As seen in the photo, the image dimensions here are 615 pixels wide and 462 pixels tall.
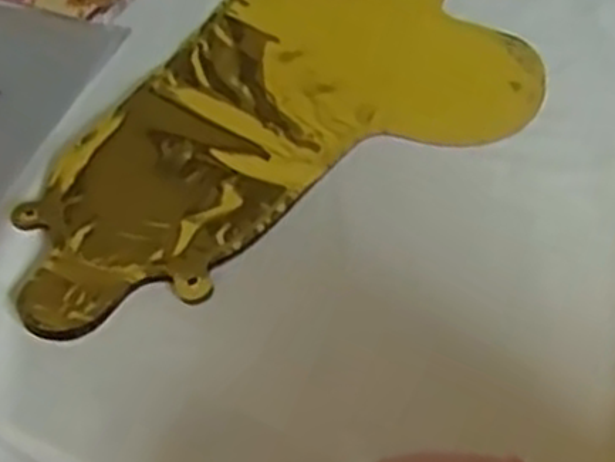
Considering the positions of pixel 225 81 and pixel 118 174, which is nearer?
pixel 118 174

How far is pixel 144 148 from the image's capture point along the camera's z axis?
0.498 m

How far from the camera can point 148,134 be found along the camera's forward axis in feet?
1.654

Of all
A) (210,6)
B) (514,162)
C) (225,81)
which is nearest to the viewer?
(514,162)

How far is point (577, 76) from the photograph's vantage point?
521 millimetres

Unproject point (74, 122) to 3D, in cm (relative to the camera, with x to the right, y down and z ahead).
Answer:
(-12.0, -5.6, 53.0)

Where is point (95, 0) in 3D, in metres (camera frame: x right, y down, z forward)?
(-0.124, -0.135, 0.598)

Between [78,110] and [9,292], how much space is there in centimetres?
12.5

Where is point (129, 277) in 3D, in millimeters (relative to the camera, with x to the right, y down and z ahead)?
(-77, 20, 451)

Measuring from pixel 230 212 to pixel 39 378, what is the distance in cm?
11.2

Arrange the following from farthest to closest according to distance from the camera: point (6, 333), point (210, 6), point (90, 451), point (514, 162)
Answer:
1. point (210, 6)
2. point (514, 162)
3. point (6, 333)
4. point (90, 451)

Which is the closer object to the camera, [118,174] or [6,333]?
[6,333]

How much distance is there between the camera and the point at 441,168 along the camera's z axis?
0.483m

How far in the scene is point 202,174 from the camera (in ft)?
1.603

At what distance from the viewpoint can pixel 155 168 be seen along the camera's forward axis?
490mm

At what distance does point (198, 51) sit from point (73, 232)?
0.150 metres

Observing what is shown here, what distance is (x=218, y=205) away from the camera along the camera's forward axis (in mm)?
476

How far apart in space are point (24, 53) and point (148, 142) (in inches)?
4.70

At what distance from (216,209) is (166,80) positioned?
0.355 ft

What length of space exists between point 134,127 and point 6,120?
0.254ft

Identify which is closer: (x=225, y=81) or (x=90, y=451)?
(x=90, y=451)

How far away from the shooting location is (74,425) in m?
0.403

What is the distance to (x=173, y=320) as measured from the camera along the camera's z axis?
1.433ft
